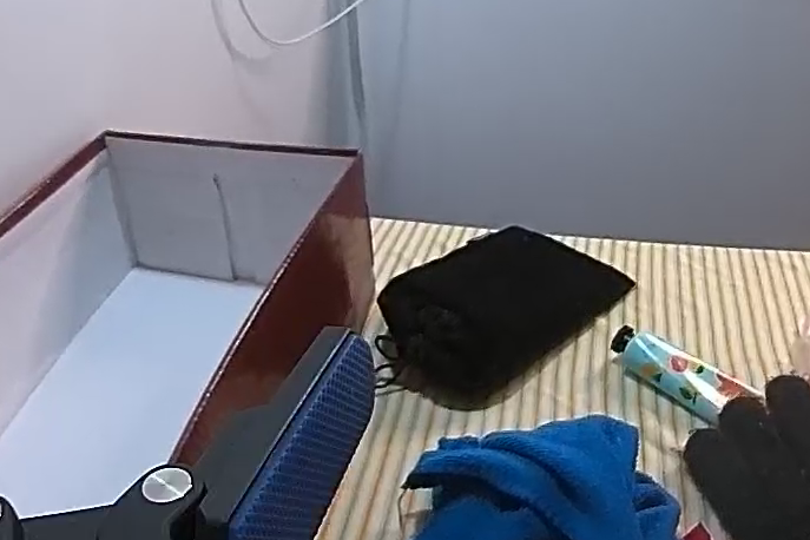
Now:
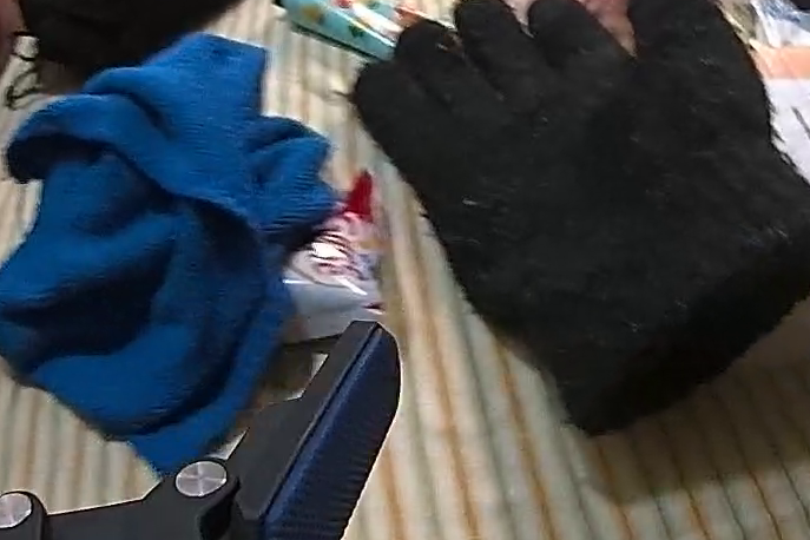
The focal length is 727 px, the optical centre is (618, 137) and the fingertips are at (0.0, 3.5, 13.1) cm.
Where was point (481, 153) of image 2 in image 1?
[789, 524]
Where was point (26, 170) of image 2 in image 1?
[424, 483]
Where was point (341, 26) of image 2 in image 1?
[673, 386]
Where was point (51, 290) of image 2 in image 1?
out of view
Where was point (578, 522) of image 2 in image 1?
out of view
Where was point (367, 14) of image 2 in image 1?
[696, 380]
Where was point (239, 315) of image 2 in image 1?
out of view
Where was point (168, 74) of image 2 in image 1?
[574, 456]
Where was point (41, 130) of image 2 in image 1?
[459, 471]
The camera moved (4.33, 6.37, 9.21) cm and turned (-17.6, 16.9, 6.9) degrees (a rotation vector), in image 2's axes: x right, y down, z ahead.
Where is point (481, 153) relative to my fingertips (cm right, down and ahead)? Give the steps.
In image 1: (789, 524)
Lens distortion: too large to triangulate
Estimated depth ≈ 23.4 cm
Right of the camera = (x - centre x) × depth / focal length = (481 - 618) × 23.4 / 727 = -4.4 cm
Down from the camera = (y - centre y) × depth / focal length = (153 - 137) × 23.4 / 727 = 0.5 cm
From the fingertips = (right, down, depth) - fingertips = (-4.4, 0.5, 23.4) - (0.0, 3.5, 13.1) = (-4.4, -3.0, 10.3) cm
If I closed now, would that point be between the fingertips? no
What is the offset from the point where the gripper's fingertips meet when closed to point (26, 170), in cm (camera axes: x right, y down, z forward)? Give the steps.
In image 1: (424, 483)
Lens distortion: too large to triangulate
Estimated depth ≈ 17.3 cm
Right of the camera ≈ -18.7 cm
Down from the camera ≈ 1.0 cm
From the fingertips = (right, down, depth) - fingertips = (-18.7, 1.0, 17.3) - (0.0, 3.5, 13.1) = (-18.7, -2.5, 4.2) cm
If I closed now, would that point be between the fingertips? no
